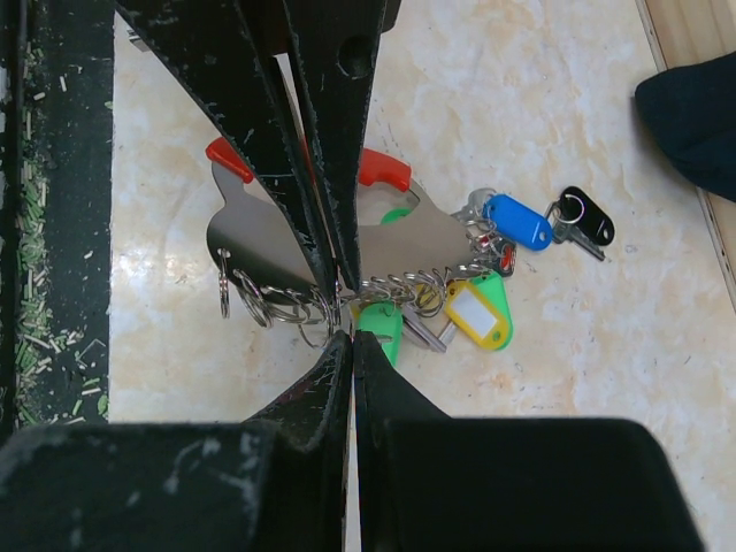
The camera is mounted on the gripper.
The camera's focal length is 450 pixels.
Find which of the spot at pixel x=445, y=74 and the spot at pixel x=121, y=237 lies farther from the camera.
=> the spot at pixel x=445, y=74
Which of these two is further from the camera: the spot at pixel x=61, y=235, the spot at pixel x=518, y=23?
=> the spot at pixel x=518, y=23
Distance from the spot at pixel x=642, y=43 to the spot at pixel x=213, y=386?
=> 35.4 cm
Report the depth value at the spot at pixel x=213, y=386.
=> 21.8 cm
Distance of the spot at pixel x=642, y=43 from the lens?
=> 30.9 cm
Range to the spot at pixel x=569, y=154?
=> 28.7 cm
